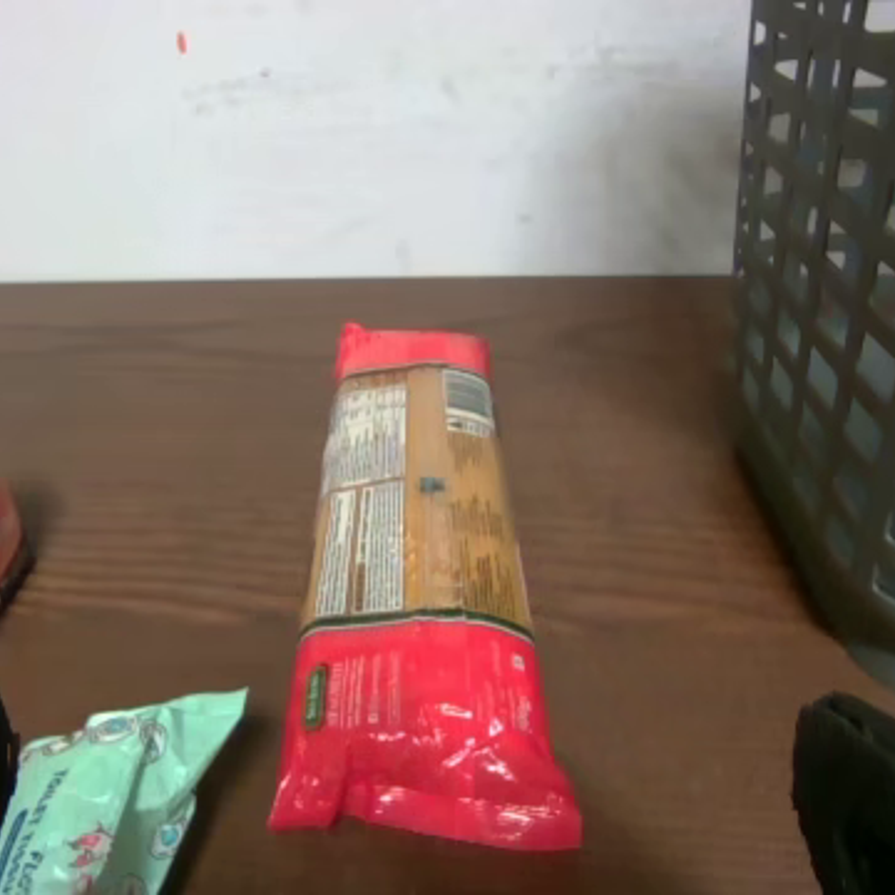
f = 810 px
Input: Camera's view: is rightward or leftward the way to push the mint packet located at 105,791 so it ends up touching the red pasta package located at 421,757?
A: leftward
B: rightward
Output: B: rightward
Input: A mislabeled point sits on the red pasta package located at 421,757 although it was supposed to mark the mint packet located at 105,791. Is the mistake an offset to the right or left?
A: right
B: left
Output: A: right
